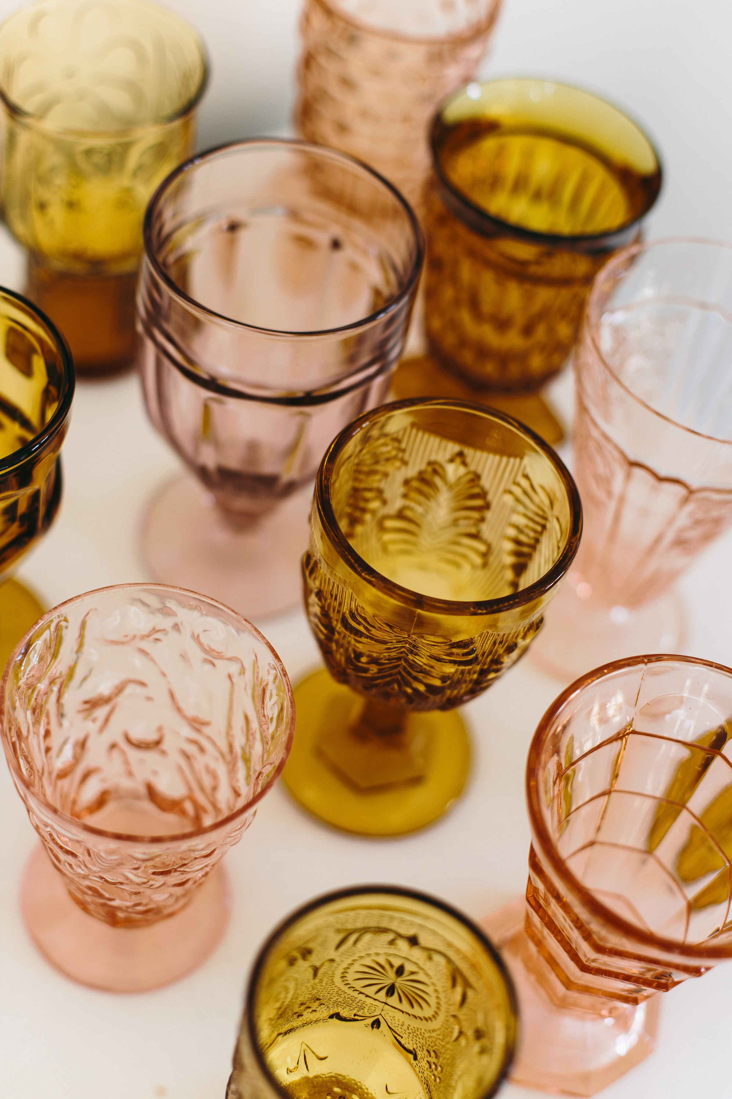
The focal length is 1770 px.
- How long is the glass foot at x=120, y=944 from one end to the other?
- About 60 millimeters
